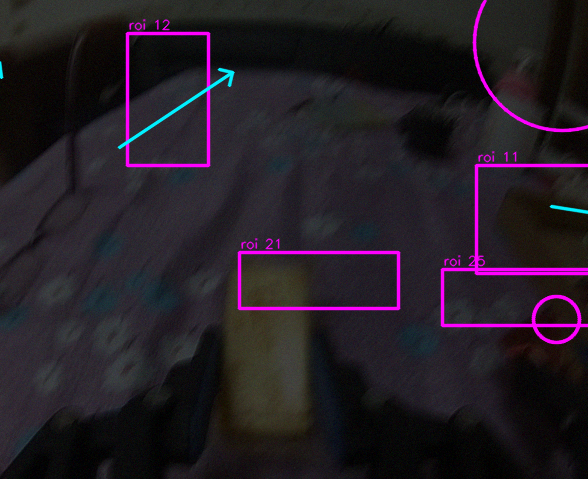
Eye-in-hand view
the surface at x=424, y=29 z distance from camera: 49.6 in
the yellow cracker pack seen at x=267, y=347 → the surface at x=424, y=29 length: 68.6 in
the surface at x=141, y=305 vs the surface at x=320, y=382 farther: The surface at x=141, y=305
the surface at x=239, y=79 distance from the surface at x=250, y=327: 21.9 in
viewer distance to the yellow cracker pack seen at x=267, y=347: 4.5 in
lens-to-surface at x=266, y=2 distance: 49.8 in
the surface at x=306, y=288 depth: 5.2 in
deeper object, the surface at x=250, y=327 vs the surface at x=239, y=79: The surface at x=239, y=79
